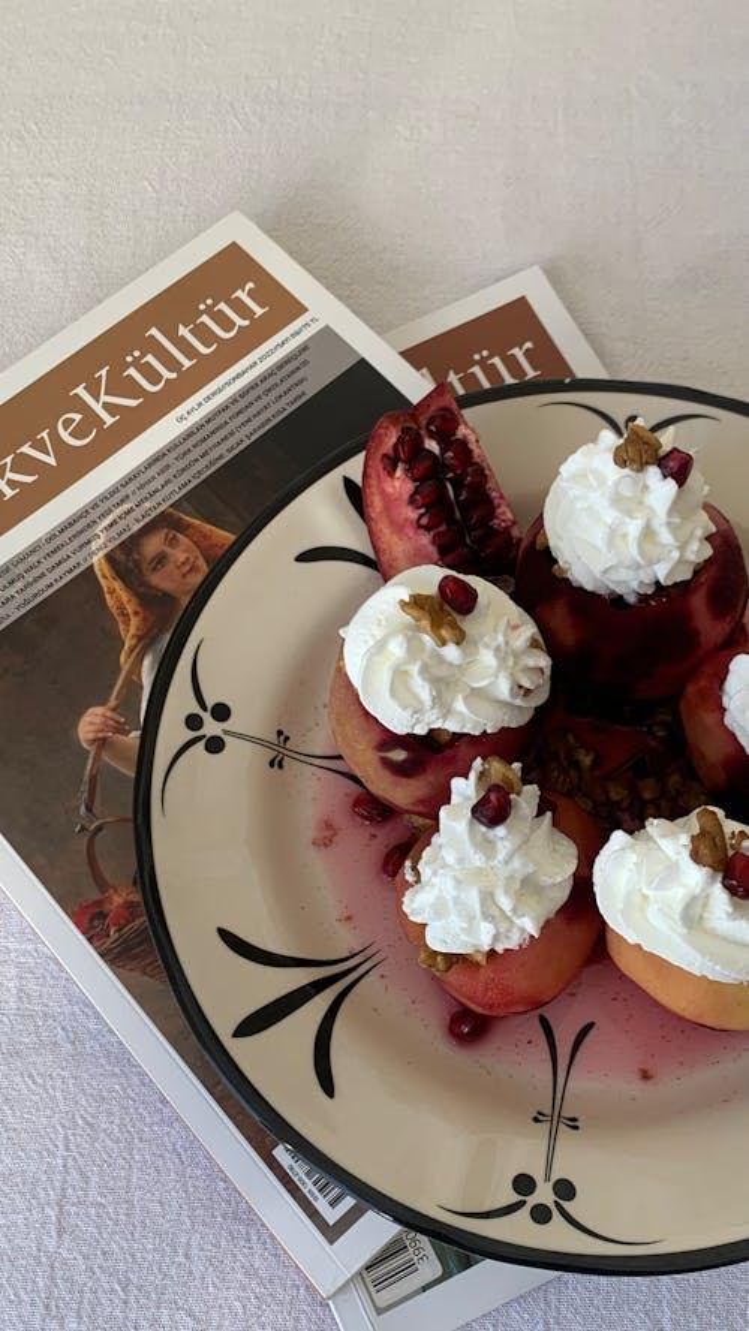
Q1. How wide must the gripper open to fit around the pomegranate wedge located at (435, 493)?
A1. Something like 0.043 m.

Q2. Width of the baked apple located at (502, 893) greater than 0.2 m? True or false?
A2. False

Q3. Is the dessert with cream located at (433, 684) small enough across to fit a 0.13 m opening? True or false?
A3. True

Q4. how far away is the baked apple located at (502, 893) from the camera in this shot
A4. The camera is 0.502 m from the baked apple located at (502, 893).

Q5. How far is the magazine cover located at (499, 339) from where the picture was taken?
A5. Looks like 0.646 m.

